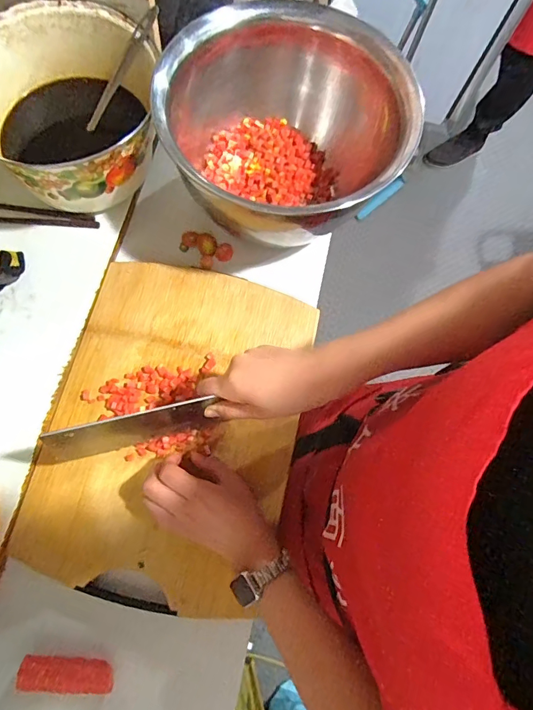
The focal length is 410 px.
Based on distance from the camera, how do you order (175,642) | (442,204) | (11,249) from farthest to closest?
(442,204), (11,249), (175,642)

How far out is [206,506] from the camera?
0.39 metres

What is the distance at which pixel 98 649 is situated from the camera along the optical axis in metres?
0.40

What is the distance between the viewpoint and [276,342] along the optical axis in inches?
20.18

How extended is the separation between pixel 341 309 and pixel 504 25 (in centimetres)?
98.0

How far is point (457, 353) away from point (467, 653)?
23.0 cm

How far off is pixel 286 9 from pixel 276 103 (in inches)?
4.27

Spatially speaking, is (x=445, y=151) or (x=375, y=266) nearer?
(x=375, y=266)

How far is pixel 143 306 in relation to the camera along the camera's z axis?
0.51 metres

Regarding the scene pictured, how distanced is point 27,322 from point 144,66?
0.35 m

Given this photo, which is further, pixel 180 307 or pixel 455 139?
pixel 455 139

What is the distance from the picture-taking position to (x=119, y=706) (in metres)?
0.39

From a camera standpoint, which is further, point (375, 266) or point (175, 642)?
point (375, 266)

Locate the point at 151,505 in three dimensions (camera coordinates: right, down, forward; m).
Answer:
(-0.116, 0.151, 0.398)

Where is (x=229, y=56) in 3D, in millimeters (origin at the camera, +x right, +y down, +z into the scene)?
(-49, -379, 541)

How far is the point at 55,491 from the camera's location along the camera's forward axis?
16.89 inches

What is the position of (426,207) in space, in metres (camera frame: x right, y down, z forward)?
(0.669, -0.617, 1.825)

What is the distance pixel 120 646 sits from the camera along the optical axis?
1.344 feet

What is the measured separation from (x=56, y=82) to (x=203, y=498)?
21.63 inches

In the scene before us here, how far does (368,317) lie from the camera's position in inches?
64.84

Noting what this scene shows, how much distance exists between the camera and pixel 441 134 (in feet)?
5.88

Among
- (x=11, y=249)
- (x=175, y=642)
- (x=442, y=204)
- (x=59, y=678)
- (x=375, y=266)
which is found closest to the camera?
(x=59, y=678)

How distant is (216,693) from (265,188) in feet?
1.97
